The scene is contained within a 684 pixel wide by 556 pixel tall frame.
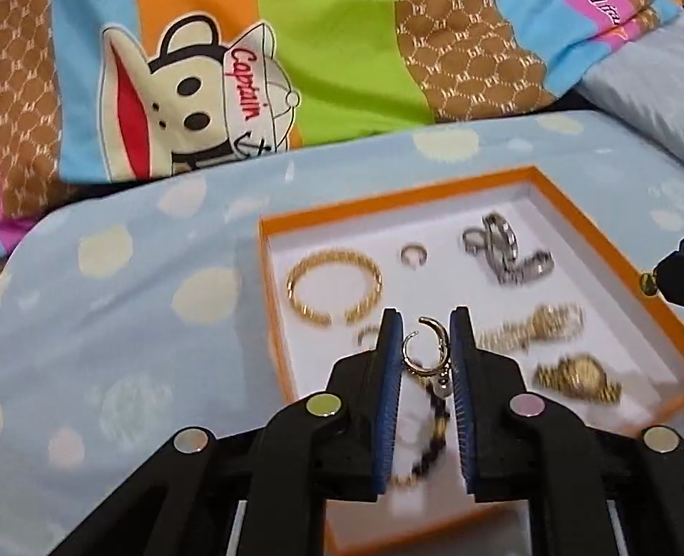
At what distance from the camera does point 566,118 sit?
40.7 cm

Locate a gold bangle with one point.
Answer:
(334,286)

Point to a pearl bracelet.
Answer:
(532, 325)

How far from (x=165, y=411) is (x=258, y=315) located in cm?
8.3

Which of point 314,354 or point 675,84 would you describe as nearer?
point 314,354

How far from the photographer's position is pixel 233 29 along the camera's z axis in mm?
391

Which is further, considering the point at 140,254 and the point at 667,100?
the point at 667,100

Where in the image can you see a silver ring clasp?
(507, 250)

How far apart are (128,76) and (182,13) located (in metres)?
0.084

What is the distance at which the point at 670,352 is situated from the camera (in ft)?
0.650

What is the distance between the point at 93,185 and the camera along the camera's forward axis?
404mm

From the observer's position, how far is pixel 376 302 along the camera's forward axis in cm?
26.4

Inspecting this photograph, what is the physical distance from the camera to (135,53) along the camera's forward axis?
1.147 feet

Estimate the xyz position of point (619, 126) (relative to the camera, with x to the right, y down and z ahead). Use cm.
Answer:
(30.3, -16.1, 39.0)

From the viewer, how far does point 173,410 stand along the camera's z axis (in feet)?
0.742

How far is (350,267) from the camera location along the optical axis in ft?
0.936

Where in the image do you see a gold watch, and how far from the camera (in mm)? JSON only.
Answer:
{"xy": [578, 375], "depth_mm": 196}

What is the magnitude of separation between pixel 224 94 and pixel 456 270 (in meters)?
0.288

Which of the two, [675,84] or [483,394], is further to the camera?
[675,84]

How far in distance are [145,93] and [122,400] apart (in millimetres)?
289

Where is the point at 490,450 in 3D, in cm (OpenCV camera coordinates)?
(2.6, 3.3, 7.3)

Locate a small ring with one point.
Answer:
[414,254]
